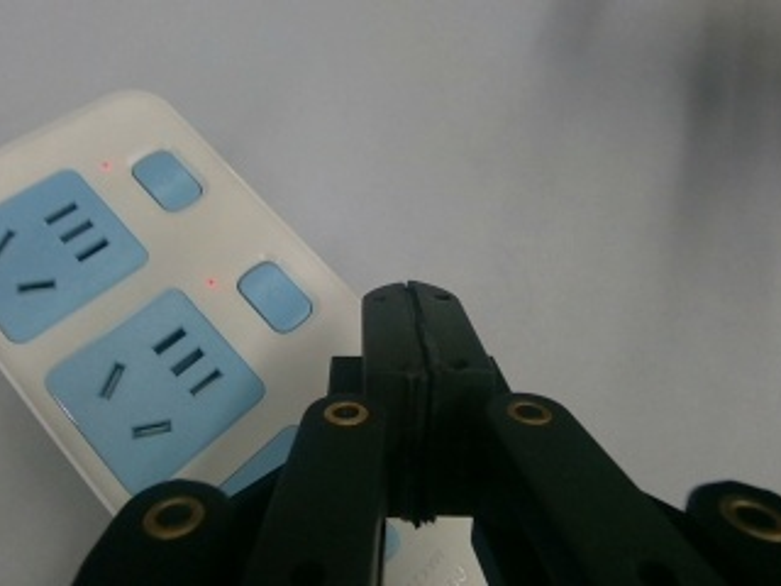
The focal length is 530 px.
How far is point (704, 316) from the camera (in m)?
0.184
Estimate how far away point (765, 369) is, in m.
0.179
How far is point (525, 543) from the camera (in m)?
0.061
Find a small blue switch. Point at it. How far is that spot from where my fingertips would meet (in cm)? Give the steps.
Where the fingertips would meet: pixel (401, 328), depth ≈ 11.4 cm
Small blue switch: pixel (164, 177), depth ≈ 13.7 cm
Forward = object depth - fingertip depth = 13.7 - 11.4 = 2.3 cm
Right of the fingertips ≈ -5.9 cm
Down from the fingertips ≈ -3.8 cm
Total distance = sqrt(forward^2 + right^2 + down^2) = sqrt(2.3^2 + (-5.9)^2 + (-3.8)^2) = 7.4 cm
